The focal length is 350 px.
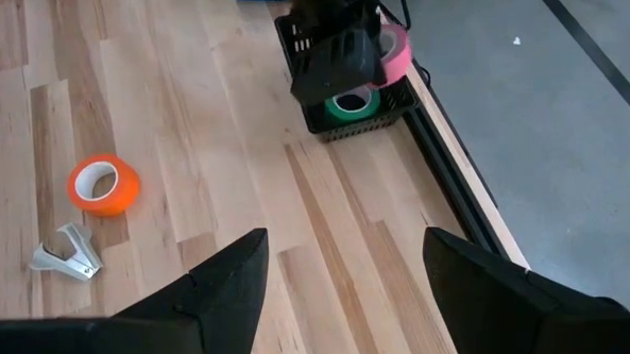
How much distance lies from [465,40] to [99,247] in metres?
1.626

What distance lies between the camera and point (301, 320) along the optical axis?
12.40 inches

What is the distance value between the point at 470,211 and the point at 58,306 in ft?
1.337

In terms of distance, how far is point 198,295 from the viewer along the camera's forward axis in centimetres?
6.4

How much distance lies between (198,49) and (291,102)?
14.8 cm

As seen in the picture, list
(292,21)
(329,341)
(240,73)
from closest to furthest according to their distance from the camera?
1. (292,21)
2. (329,341)
3. (240,73)

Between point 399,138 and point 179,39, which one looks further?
point 179,39

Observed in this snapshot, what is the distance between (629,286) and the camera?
1099mm

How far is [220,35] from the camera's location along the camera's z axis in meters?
0.450

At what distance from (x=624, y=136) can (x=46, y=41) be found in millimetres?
1790

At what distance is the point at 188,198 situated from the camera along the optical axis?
14.30 inches

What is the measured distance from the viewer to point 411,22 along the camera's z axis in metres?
1.563

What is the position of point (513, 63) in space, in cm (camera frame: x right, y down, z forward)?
(85.9, -49.1, 147.3)

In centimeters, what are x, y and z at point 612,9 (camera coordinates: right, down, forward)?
(139.3, -78.6, 159.5)

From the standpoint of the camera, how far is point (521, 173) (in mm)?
1268

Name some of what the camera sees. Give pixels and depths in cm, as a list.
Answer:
- green roll [346, 104]: 37.6 cm

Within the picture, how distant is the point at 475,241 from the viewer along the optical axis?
0.332 metres
